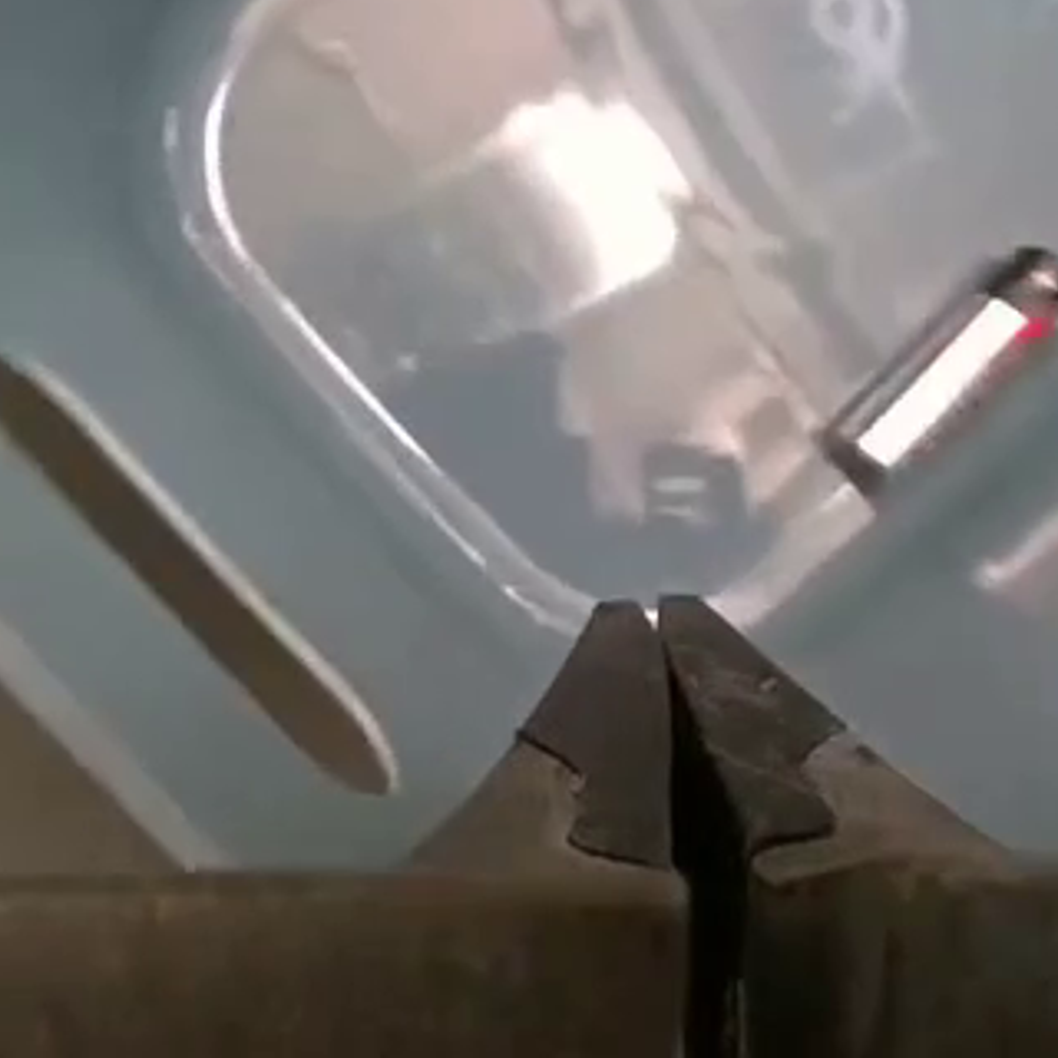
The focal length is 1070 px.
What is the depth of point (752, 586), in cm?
21.2
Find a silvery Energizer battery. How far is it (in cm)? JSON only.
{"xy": [1000, 315], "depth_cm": 20.8}
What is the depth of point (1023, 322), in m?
0.208
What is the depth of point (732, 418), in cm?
21.1
